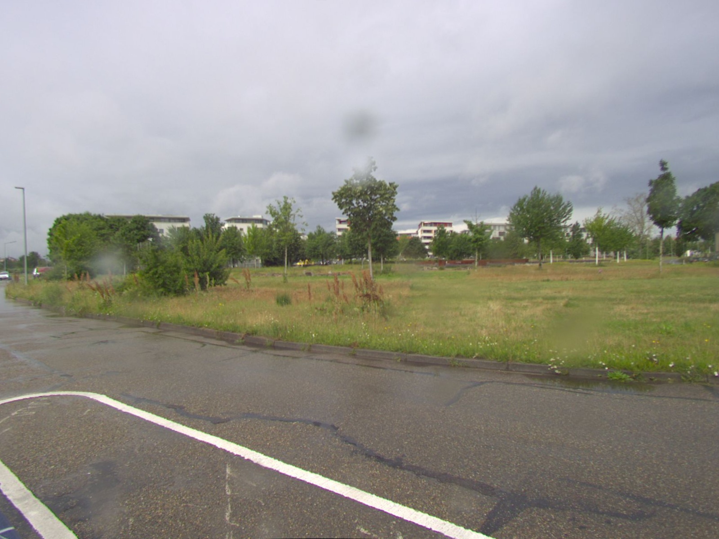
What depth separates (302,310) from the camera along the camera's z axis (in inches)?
472

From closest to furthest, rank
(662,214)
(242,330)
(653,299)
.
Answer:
(242,330) < (653,299) < (662,214)

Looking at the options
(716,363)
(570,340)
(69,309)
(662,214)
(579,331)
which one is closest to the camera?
(716,363)

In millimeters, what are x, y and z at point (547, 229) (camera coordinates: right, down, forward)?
(16151, -3400, 40253)

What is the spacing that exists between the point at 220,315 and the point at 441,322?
227 inches

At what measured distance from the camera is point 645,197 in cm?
2793

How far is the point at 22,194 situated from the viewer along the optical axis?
34.0 metres

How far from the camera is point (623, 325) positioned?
9.11 metres

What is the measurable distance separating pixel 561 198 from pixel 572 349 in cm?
3709

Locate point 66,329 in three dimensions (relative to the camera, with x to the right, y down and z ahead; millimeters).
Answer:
(-8206, 1627, 11942)

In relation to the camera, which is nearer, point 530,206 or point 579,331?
point 579,331

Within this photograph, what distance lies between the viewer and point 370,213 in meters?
19.2

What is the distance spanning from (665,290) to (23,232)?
137ft

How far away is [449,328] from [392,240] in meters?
35.7

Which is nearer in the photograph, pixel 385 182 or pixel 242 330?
pixel 242 330

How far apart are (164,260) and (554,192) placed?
114ft

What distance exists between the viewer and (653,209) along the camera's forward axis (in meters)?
27.2

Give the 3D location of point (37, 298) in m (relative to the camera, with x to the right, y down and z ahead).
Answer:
(-16.56, 1.45, 21.81)

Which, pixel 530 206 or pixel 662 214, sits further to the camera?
pixel 530 206

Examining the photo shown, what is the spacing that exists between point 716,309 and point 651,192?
2017 centimetres

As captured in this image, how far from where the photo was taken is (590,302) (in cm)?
1322

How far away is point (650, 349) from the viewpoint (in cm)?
713

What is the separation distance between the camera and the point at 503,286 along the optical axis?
22.1 m
